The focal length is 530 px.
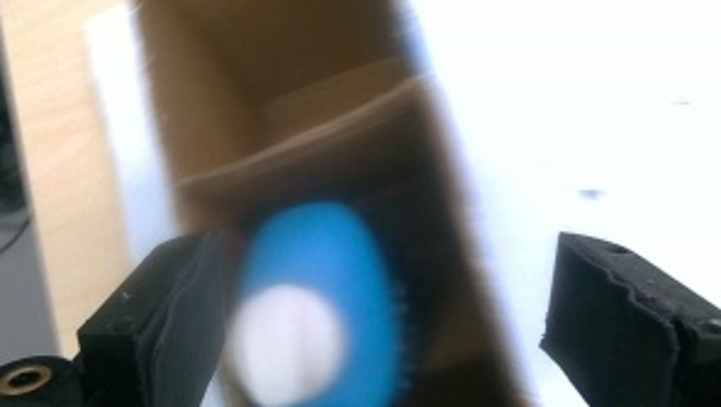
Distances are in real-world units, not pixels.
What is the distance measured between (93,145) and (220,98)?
0.196 m

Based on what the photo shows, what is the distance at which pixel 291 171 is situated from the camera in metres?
0.208

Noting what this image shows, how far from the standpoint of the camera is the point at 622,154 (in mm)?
326

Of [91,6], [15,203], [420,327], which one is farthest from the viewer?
[15,203]

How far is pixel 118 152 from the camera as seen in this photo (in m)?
0.399

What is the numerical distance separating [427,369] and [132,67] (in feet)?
1.027

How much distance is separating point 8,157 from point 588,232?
1286mm

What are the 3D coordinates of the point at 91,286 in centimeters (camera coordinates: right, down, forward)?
(-20.7, 6.4, 39.2)

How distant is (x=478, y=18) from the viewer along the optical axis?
14.01 inches

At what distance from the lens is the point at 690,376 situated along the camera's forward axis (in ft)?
0.227

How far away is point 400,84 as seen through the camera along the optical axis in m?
0.353

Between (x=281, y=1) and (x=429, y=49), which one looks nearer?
(x=281, y=1)

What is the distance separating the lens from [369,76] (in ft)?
1.170

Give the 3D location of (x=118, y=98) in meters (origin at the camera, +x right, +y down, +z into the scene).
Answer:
(-0.189, -0.081, 0.406)

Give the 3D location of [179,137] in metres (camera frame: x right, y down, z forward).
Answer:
(-0.070, -0.025, 0.202)

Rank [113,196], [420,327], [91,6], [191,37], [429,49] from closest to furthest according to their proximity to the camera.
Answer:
[191,37], [420,327], [429,49], [113,196], [91,6]

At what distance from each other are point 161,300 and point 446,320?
0.267 metres

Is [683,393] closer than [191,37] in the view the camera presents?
Yes

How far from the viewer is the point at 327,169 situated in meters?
0.226

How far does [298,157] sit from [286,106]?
0.563 ft

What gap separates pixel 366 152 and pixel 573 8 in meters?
0.207

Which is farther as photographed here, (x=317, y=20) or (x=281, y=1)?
(x=317, y=20)

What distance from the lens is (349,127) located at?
0.635 feet
